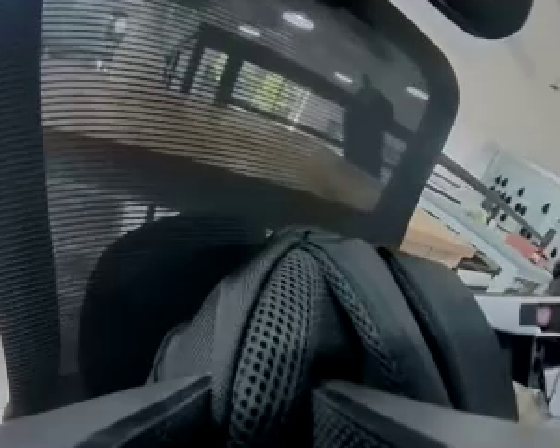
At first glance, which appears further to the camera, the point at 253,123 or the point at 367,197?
the point at 367,197

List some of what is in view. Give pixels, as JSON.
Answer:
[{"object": "padded mesh shoulder strap", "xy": [278, 309]}]

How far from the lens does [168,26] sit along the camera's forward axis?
0.183 m

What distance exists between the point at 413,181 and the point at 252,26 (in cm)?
29.0

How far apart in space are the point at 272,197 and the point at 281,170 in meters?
0.031

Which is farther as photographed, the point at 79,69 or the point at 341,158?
the point at 341,158

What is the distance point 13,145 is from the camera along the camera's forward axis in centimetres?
13.5

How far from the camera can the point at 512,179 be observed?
5985mm

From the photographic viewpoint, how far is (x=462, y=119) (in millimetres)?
5739

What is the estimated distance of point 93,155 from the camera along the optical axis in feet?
0.605

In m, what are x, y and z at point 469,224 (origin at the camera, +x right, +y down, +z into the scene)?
(1.014, -0.011, 1.370)

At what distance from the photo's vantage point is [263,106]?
0.839 feet

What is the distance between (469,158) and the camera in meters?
6.288

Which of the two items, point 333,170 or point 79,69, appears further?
point 333,170

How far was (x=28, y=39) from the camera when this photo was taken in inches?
4.88

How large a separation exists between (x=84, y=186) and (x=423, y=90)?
0.397 metres

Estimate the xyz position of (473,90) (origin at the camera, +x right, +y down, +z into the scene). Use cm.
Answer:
(412.8, -287.6, 515.8)

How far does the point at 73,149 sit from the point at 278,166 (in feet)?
0.613
